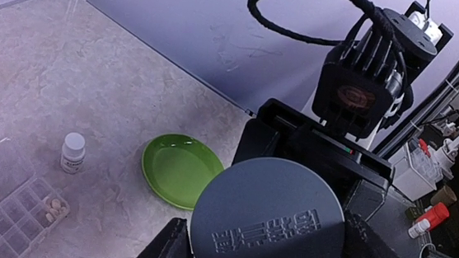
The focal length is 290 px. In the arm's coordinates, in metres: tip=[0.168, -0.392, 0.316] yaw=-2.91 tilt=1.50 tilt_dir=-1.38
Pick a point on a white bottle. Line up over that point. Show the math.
White bottle: pixel (73, 147)
Spot straight below the gripper: (265, 230)
Gap right in the picture ≈ -0.138 m
Gap up in the picture ≈ 0.179 m
Picture right, in the arm's axes = (cos(yaw), sin(yaw)) = (cos(-2.91), sin(-2.91)) = (-0.973, -0.230)
Picture up, in the arm's axes = (-sin(yaw), cos(yaw)) = (0.230, -0.973)
Move = gap right × picture right + gap up × picture up = -0.138 × (-0.973, -0.230) + 0.179 × (0.230, -0.973) = (0.175, -0.142) m
Target = tip + move = (0.168, -0.392) + (0.175, -0.142) = (0.343, -0.534) m
Length of the move = √(0.175² + (-0.142)²) = 0.225 m
Already lined up (within 0.02 m)? 0.225 ≥ 0.02, so no
